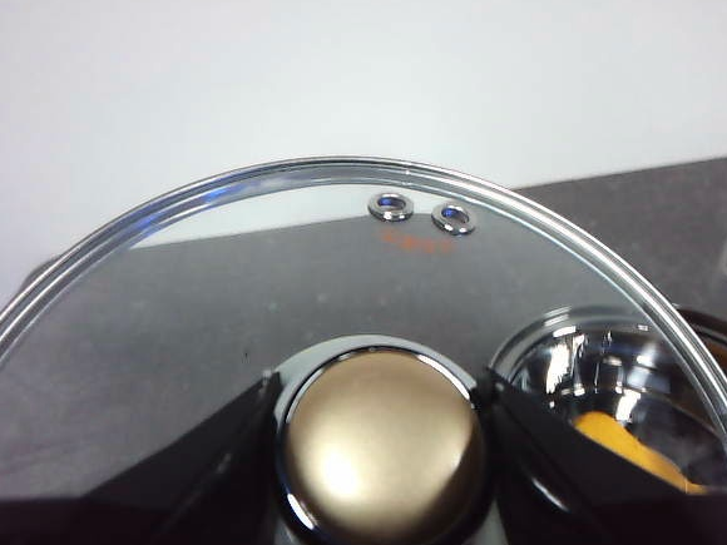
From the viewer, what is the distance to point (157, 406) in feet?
2.073

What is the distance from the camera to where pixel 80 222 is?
2.839 feet

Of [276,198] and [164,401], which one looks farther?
[276,198]

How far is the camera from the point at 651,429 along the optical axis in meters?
0.424

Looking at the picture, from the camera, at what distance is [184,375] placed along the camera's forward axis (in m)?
0.665

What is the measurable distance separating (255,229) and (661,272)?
0.582 meters

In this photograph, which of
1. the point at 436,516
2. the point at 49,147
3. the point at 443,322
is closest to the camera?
the point at 436,516

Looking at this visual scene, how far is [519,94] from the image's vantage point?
818 mm

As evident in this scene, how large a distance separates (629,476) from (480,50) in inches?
30.56

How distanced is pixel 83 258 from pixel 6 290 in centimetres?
84.0

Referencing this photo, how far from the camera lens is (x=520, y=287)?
71.0 centimetres

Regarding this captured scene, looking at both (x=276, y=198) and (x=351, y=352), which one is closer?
(x=351, y=352)

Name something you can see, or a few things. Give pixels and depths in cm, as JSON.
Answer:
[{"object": "lid", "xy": [347, 287], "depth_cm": 75.6}]

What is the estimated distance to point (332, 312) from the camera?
0.720 metres

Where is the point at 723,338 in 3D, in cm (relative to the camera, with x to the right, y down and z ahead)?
(27.7, 5.1, 43.1)

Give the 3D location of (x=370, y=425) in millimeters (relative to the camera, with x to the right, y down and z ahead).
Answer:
(1, 29, 109)

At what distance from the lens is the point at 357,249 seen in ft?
2.699
